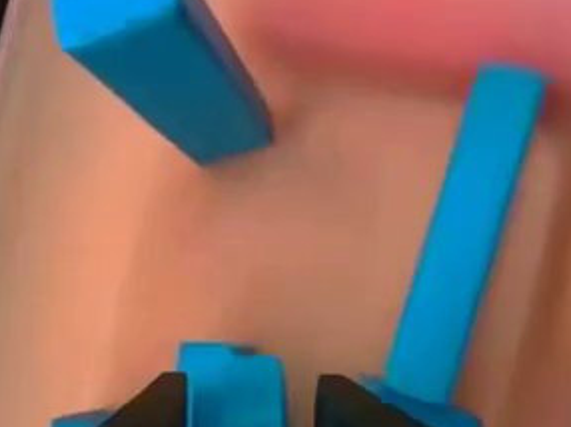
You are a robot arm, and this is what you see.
Which way should someone move the blue block located at x=502, y=106 so it appears centred left-to-right in the photo, with the camera unchanged?
left
Can you confirm whether the blue block located at x=502, y=106 is wider than 0.032m? Write 1 for yes and 0 for no.
0
